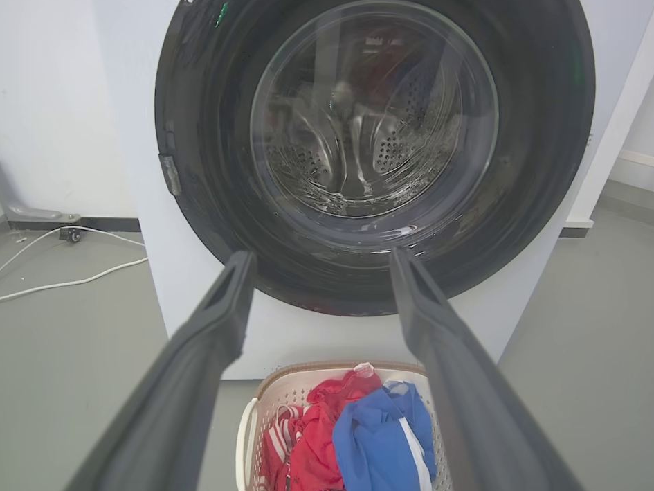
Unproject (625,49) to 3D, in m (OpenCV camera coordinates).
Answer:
(0.347, -0.228, 0.361)

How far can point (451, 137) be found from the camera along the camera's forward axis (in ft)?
1.453

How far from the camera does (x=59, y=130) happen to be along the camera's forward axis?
94.4cm

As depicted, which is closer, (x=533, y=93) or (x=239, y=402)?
(x=533, y=93)

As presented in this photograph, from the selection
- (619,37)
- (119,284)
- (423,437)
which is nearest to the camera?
(619,37)

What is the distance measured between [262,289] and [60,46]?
0.872 meters

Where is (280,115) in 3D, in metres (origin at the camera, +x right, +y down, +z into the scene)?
(-0.058, -0.162, 0.421)

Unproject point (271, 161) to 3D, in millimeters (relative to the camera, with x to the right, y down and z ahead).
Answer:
(-73, -110, 447)

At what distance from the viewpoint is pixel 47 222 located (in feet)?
3.534

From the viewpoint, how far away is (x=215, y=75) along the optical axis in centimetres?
35.0

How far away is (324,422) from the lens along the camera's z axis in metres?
0.488

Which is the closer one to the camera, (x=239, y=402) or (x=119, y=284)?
(x=239, y=402)

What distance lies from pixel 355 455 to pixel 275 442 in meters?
0.132

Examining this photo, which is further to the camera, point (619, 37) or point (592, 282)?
point (592, 282)

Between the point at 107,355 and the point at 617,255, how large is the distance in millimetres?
1551

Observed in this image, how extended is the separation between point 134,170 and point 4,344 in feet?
2.112

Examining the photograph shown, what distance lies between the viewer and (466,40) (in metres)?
0.349

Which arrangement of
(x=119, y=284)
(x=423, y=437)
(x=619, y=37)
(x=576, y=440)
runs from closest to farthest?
(x=619, y=37)
(x=423, y=437)
(x=576, y=440)
(x=119, y=284)

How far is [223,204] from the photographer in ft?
1.389

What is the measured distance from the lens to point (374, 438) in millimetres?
466

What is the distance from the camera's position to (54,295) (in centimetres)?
87.8

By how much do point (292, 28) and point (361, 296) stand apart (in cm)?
34.6

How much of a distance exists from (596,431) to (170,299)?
0.801 meters
